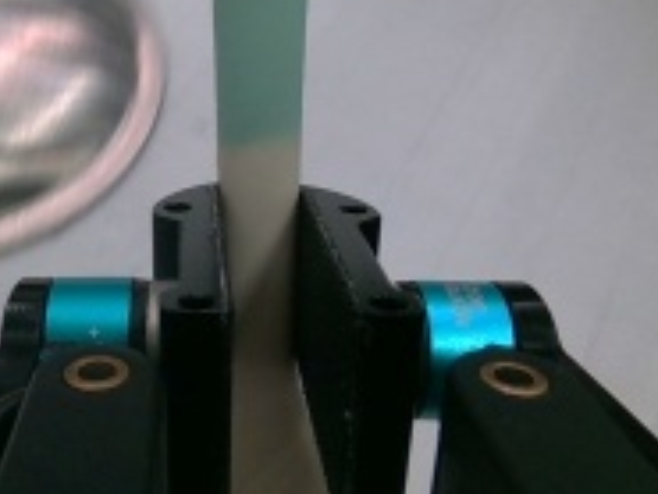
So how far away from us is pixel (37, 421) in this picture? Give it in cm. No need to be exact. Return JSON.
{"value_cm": 6}

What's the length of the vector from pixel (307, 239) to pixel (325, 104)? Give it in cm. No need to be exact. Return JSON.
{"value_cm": 17}

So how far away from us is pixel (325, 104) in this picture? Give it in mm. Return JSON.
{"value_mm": 257}

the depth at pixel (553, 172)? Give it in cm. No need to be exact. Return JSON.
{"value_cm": 27}

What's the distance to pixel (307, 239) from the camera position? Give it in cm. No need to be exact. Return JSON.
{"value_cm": 9}

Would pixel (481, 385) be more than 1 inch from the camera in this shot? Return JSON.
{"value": true}

